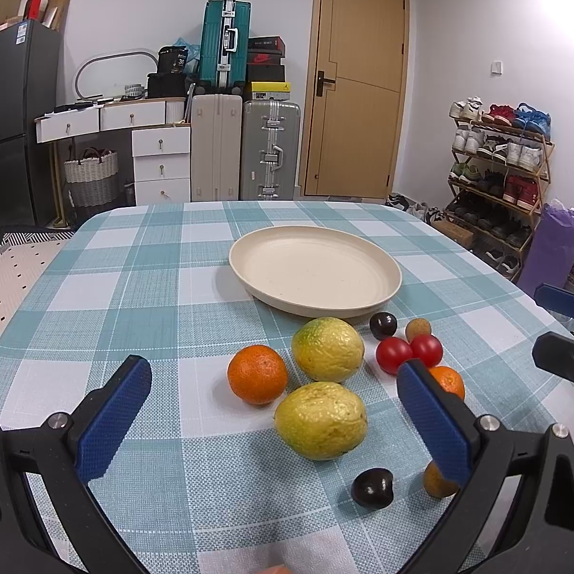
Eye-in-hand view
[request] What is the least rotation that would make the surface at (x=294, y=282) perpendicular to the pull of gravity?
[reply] 1 deg
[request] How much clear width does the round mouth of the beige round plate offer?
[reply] 190 millimeters
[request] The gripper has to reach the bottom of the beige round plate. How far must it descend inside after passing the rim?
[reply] 24 millimeters
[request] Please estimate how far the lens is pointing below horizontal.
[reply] 33 deg
